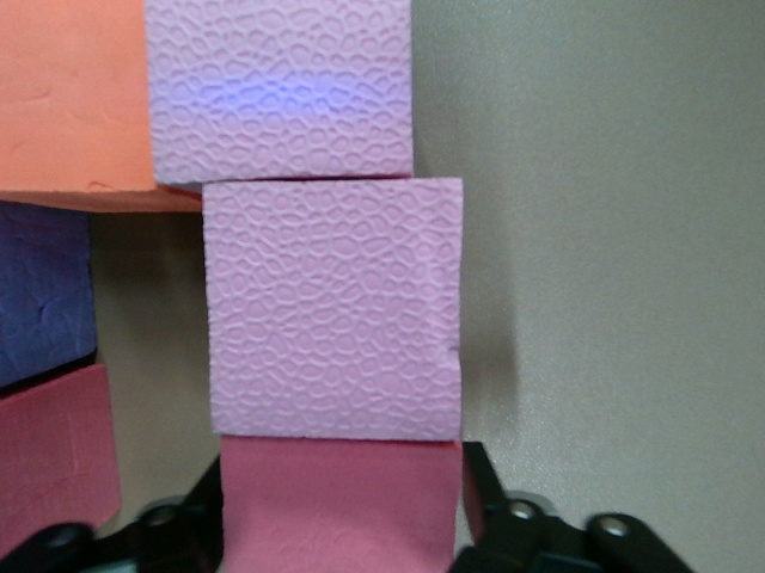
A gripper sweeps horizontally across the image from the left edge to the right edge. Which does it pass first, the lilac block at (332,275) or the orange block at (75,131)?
the orange block
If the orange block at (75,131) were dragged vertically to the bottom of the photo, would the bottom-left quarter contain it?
yes
